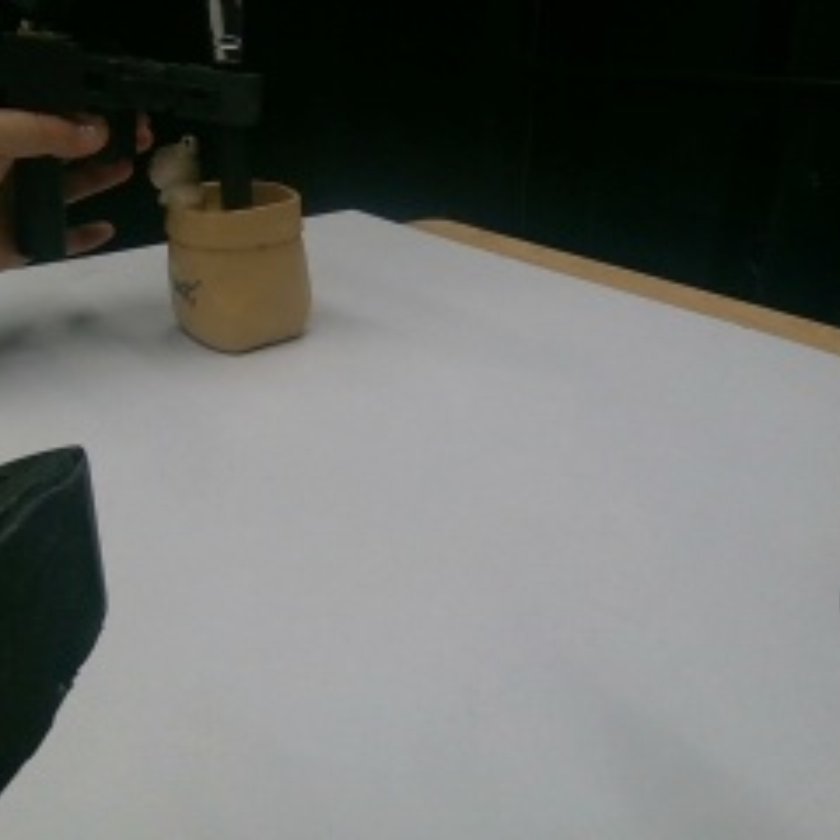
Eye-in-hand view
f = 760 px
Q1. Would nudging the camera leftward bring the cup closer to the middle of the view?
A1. yes

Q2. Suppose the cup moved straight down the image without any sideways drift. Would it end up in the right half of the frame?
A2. no

